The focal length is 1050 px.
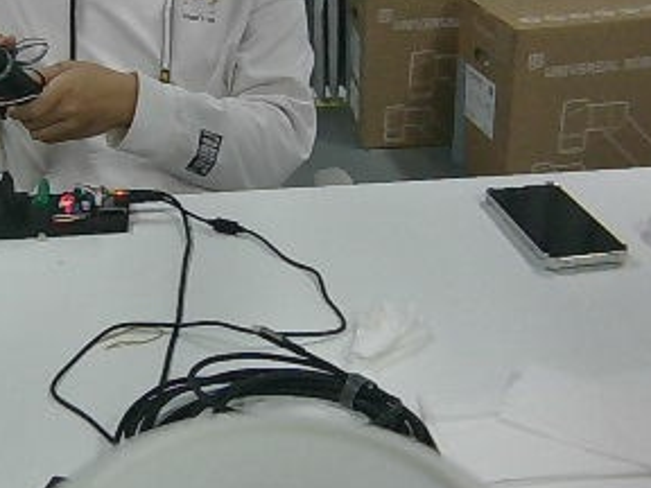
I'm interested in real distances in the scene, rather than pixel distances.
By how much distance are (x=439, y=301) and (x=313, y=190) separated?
0.847 ft

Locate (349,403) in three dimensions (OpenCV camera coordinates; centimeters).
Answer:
(1.7, 12.0, 80.4)

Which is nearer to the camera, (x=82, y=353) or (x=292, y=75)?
(x=82, y=353)

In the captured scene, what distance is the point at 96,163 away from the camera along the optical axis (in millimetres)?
1303

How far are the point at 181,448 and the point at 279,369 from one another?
70.6cm

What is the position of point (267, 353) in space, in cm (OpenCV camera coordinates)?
(-4.8, 9.1, 88.0)

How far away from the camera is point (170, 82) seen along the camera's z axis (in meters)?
1.37

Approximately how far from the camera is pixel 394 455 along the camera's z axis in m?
0.14

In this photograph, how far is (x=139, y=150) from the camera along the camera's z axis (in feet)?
4.21

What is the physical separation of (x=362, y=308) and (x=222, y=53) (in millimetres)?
577

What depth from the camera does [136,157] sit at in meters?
1.31

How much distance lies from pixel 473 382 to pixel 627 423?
0.11 metres

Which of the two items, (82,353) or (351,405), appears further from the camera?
(82,353)

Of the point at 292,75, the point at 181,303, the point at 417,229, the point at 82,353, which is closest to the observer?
the point at 82,353

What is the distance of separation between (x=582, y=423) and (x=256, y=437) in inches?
27.61

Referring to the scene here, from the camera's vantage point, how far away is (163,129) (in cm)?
128.1

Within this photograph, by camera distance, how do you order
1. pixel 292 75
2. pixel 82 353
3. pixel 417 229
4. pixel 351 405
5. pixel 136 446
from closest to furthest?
pixel 136 446 → pixel 351 405 → pixel 82 353 → pixel 417 229 → pixel 292 75

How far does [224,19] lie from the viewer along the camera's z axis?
4.595 ft

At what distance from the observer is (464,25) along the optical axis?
9.401ft

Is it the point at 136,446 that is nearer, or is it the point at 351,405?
the point at 136,446

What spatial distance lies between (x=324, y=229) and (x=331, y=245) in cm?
3.5

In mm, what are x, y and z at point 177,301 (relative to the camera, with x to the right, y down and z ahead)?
(-135, 53, 955)

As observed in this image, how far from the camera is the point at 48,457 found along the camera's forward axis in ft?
2.48
